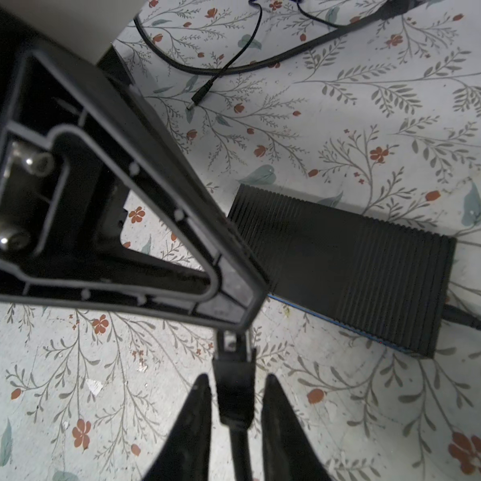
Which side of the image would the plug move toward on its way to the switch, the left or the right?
Right

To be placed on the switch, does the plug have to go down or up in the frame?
Up

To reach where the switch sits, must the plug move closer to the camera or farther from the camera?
Farther

